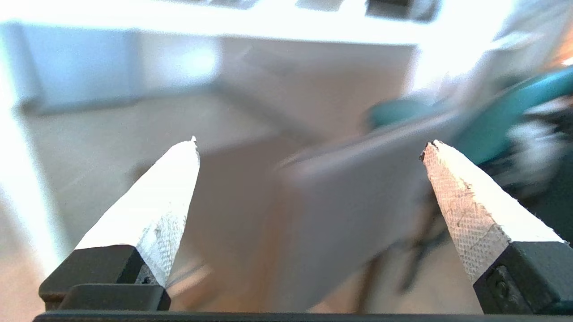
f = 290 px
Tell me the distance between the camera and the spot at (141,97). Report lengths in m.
2.16 metres
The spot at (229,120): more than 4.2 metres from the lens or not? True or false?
false
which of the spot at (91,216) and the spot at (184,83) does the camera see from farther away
the spot at (184,83)
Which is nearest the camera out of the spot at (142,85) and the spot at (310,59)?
the spot at (310,59)
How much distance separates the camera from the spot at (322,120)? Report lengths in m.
1.86 metres
